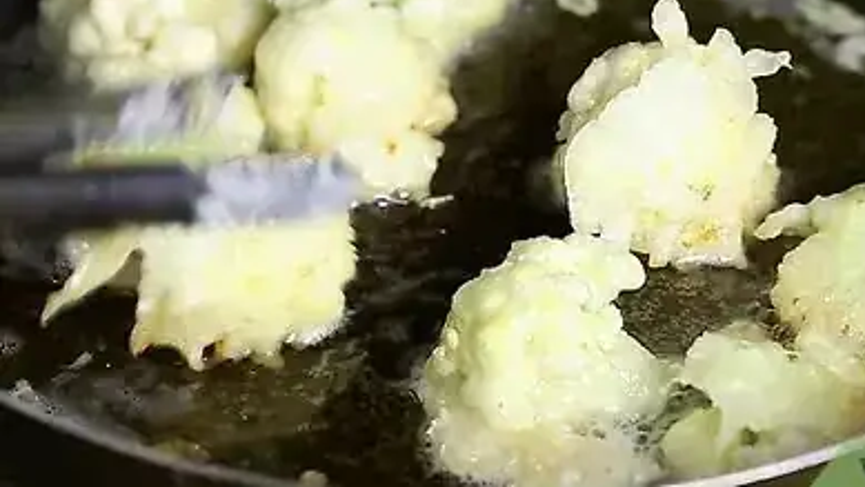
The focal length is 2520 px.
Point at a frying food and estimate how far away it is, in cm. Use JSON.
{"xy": [216, 265], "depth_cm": 50.0}
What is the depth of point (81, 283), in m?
0.505
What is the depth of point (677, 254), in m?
0.519
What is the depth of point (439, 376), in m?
0.484
